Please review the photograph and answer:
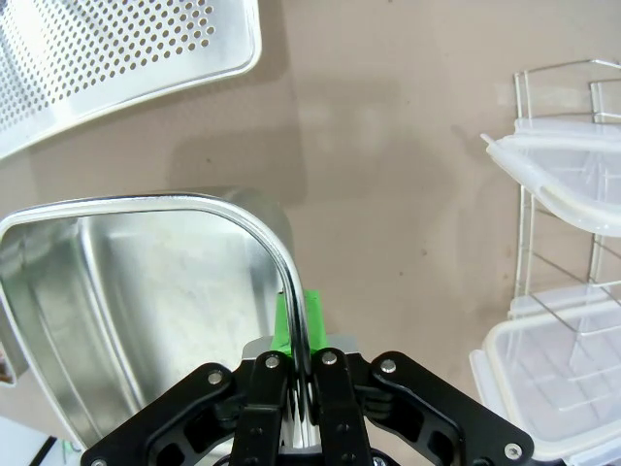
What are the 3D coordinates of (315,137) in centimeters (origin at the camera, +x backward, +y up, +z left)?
(-26.9, 8.2, -0.4)

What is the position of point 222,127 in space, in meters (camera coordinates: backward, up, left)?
(-0.273, 0.093, 0.073)

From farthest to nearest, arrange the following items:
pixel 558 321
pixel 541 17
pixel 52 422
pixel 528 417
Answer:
pixel 52 422 → pixel 558 321 → pixel 541 17 → pixel 528 417

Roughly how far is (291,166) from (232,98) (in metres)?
0.075

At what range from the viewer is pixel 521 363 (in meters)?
0.238

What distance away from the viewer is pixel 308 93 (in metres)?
0.260

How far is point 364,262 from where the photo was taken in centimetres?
29.5

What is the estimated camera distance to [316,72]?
0.834 ft

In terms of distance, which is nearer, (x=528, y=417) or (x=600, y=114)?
(x=528, y=417)

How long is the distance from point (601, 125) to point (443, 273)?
0.213m

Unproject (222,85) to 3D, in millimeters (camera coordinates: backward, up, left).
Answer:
(-263, 127, 72)

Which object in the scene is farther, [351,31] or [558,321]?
[558,321]

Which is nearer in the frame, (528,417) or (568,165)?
(528,417)

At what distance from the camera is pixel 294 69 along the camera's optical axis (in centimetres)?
25.5

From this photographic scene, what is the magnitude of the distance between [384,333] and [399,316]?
2.1 cm

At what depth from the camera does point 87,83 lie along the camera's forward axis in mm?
262

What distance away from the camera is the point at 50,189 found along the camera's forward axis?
0.999ft

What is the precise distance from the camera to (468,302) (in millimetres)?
296

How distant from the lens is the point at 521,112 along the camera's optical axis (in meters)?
0.244

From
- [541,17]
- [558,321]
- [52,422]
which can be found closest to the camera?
[541,17]

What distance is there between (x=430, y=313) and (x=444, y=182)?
11.8 cm

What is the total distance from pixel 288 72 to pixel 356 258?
16.3 centimetres

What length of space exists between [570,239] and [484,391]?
0.166 metres
